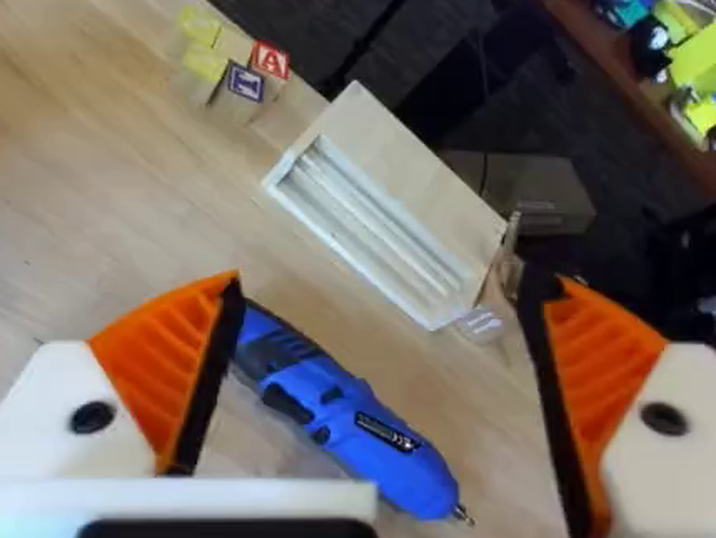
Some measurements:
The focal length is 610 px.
The camera sees the pale wooden rack at (391, 208) at a depth of 0.475 meters.
The blue screwdriver at (339, 408) and the pale wooden rack at (391, 208) are 0.166 meters apart.
Between the blue screwdriver at (339, 408) and the spot at pixel (506, 378), the one that lies farther from the camera is the spot at pixel (506, 378).
With the spot at pixel (281, 336) set to zero depth, the spot at pixel (329, 152) sits at 0.074 meters.
A string stretched from the spot at pixel (426, 328) to the spot at pixel (706, 328) would measure 1.648 meters.
The estimated depth of the spot at pixel (706, 328) from the camera is 1.821 meters.
